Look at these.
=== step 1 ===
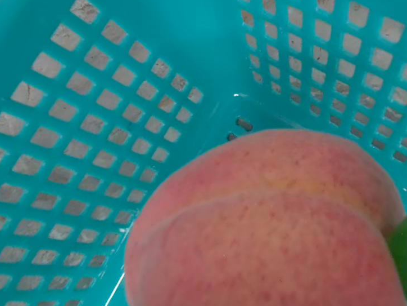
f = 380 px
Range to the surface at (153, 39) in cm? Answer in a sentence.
The surface at (153, 39) has a depth from the camera of 15.3 cm.
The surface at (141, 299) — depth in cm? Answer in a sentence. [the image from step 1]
The estimated depth of the surface at (141, 299) from the camera is 9.4 cm.
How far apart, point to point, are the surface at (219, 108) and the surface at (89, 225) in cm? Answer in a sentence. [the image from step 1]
The segment joining the surface at (219, 108) and the surface at (89, 225) has a length of 7.7 cm.
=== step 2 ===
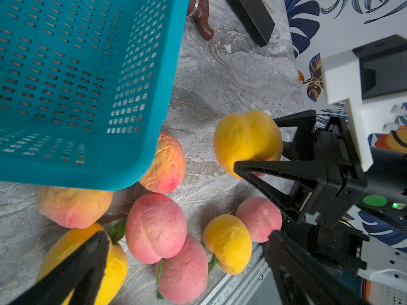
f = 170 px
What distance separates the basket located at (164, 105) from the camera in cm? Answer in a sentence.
The range from the camera to the basket located at (164, 105) is 15.5 cm.
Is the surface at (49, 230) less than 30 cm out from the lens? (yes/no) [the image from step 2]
Yes.
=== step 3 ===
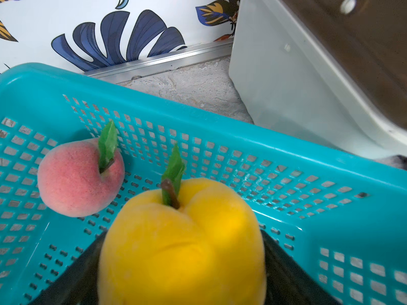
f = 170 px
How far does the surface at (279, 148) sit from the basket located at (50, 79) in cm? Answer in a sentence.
Taking depth into account, the basket located at (50, 79) and the surface at (279, 148) are 18.6 cm apart.
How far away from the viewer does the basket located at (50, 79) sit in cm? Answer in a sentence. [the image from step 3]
The camera sees the basket located at (50, 79) at a depth of 12.8 cm.
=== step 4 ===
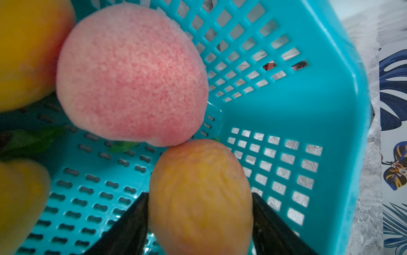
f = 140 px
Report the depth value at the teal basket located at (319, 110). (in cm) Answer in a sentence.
Seen from the camera, the teal basket located at (319, 110) lies at a depth of 9.7 cm.
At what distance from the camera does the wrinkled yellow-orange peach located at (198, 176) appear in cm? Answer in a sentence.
The estimated depth of the wrinkled yellow-orange peach located at (198, 176) from the camera is 7.5 cm.
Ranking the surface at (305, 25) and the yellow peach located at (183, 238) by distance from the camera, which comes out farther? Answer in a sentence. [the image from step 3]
Comparing the yellow peach located at (183, 238) and the surface at (305, 25), the more distant object is the surface at (305, 25).
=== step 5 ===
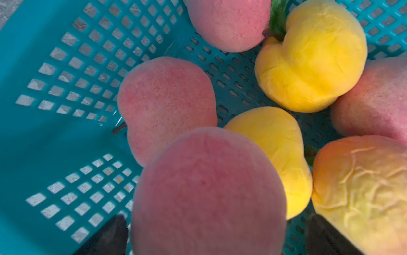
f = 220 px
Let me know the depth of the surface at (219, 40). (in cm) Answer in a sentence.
The z-distance from the camera to the surface at (219, 40) is 16.6 cm.
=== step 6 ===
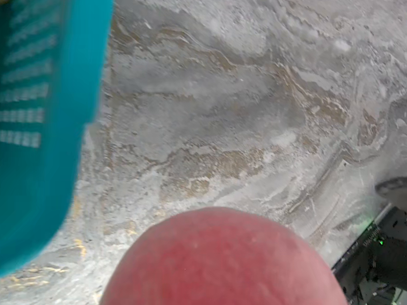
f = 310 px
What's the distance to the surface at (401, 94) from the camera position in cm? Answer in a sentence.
The distance from the camera to the surface at (401, 94) comes out to 46.6 cm.
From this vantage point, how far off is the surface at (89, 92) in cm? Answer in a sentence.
The distance from the camera to the surface at (89, 92) comes out to 13.4 cm.
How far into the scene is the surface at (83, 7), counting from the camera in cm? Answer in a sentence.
From the lens, the surface at (83, 7) is about 13.3 cm away.
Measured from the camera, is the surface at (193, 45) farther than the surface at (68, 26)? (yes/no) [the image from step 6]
Yes.
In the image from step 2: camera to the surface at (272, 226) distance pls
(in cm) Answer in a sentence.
The surface at (272, 226) appears at a camera distance of 32.3 cm.
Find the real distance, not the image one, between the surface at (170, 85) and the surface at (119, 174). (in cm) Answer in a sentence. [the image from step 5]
The distance separating the surface at (170, 85) and the surface at (119, 174) is roughly 9.2 cm.
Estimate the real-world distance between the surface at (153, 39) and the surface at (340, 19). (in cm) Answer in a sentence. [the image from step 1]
The actual distance between the surface at (153, 39) and the surface at (340, 19) is close to 7.6 cm.
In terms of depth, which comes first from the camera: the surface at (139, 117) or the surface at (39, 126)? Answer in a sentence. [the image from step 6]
Of the surface at (139, 117) and the surface at (39, 126), the shallower in depth is the surface at (39, 126).
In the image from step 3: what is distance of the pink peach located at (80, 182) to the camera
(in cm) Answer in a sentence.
The camera sees the pink peach located at (80, 182) at a depth of 13.6 cm.
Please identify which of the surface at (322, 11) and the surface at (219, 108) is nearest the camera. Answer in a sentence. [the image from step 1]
Between the surface at (322, 11) and the surface at (219, 108), the one closer to the camera is the surface at (322, 11).
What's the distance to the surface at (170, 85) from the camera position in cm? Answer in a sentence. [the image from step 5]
The scene depth at the surface at (170, 85) is 14.4 cm.
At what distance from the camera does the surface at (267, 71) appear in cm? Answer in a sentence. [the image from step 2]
The image puts the surface at (267, 71) at a depth of 44.3 cm.
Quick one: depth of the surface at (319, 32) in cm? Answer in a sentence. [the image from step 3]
In camera coordinates, the surface at (319, 32) has a depth of 10.5 cm.
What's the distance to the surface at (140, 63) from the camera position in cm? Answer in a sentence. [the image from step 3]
Relative to the camera, the surface at (140, 63) sits at a depth of 27.6 cm.
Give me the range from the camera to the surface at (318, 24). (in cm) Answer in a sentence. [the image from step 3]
In camera coordinates, the surface at (318, 24) has a depth of 10.4 cm.
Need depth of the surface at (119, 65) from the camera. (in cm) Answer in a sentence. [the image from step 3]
The camera is separated from the surface at (119, 65) by 27.5 cm.
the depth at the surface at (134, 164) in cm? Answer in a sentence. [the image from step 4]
The surface at (134, 164) has a depth from the camera of 12.4 cm.
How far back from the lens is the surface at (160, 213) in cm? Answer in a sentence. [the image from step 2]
The surface at (160, 213) sits 19.5 cm from the camera.
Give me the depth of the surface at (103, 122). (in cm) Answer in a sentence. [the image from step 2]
The distance between the lens and the surface at (103, 122) is 20.7 cm.
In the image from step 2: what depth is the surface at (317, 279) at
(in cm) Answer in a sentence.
As far as I can tell, the surface at (317, 279) is 7.2 cm from the camera.
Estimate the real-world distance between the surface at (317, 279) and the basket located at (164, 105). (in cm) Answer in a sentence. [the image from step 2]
In the real scene, the surface at (317, 279) and the basket located at (164, 105) are separated by 14.4 cm, point to point.
